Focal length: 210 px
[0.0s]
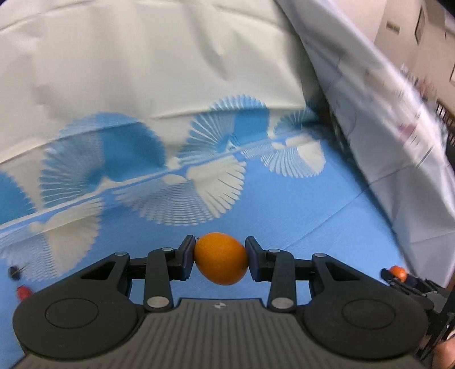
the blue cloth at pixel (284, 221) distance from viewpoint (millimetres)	373
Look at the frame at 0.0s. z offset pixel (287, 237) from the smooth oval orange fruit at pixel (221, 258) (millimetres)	239
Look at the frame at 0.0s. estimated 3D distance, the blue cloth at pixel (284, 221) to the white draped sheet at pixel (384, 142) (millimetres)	350
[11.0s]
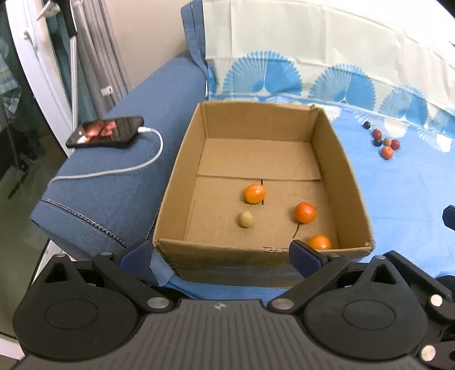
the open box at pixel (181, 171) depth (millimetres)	349
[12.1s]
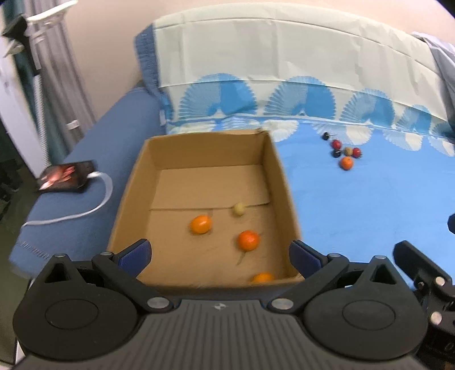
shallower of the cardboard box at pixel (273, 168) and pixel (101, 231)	pixel (101, 231)
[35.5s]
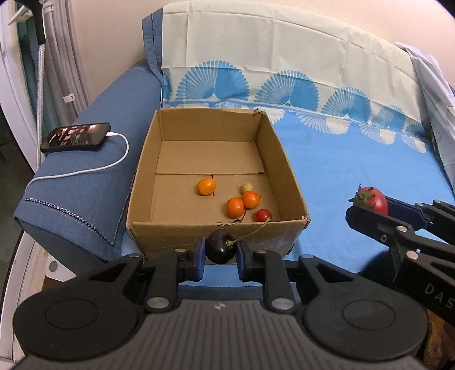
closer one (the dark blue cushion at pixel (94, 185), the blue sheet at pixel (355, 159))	dark blue cushion
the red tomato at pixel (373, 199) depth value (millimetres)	128
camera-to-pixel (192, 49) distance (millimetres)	628
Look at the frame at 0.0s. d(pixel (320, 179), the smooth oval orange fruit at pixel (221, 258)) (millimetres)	426
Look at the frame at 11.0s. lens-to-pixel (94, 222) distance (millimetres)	248
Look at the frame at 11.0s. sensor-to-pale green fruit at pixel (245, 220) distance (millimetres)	353
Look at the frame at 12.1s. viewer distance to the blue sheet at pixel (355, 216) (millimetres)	424
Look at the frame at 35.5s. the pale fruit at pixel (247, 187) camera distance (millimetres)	455
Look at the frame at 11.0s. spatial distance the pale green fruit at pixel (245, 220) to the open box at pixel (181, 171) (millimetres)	134
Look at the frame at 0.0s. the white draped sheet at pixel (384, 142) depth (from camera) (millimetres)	412
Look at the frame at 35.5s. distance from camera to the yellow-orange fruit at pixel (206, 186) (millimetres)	445
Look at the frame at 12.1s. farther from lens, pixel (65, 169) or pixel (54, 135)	pixel (54, 135)
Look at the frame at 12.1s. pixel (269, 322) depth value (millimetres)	49
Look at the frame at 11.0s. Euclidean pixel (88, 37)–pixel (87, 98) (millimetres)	260
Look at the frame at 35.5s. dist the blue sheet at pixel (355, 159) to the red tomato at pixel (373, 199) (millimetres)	614
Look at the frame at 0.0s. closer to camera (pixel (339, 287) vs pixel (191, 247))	pixel (339, 287)
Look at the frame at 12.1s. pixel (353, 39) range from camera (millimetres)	490
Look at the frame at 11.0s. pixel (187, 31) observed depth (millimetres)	556
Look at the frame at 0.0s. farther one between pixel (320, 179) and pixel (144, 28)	pixel (320, 179)
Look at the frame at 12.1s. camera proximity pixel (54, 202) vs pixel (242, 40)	pixel (54, 202)
